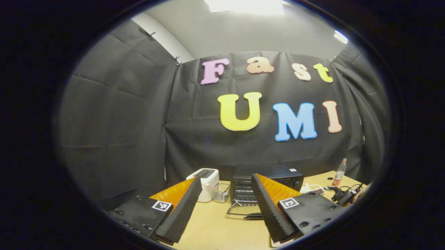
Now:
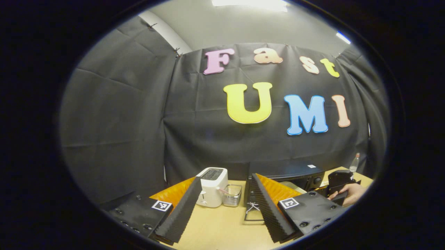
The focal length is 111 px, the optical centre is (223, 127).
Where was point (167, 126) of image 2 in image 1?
[168, 131]
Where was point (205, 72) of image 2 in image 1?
[202, 82]
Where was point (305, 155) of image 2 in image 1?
[292, 160]
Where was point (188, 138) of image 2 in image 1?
[186, 142]
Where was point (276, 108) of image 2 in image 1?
[265, 116]
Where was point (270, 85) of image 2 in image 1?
[260, 95]
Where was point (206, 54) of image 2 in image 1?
[203, 64]
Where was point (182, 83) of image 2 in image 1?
[181, 92]
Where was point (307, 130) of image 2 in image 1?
[295, 136]
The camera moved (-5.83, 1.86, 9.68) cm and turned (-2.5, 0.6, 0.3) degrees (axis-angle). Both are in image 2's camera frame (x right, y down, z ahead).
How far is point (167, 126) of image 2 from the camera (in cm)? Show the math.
Same point in image 1: (168, 131)
Lens distortion: too large to triangulate
Depth ≈ 82.9 cm
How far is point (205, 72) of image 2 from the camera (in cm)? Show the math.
Same point in image 1: (202, 82)
Lens distortion: too large to triangulate
Depth ≈ 88.1 cm
